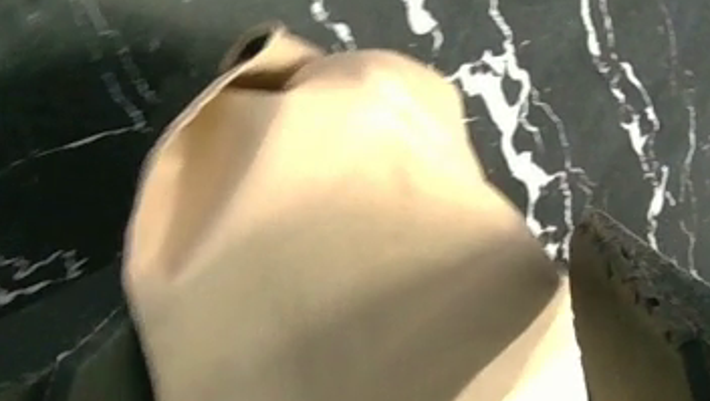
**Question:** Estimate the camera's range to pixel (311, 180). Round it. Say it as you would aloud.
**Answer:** eleven centimetres

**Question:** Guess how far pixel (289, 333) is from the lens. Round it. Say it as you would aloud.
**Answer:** eleven centimetres

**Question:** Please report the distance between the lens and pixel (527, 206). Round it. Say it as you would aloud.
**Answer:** twenty-seven centimetres

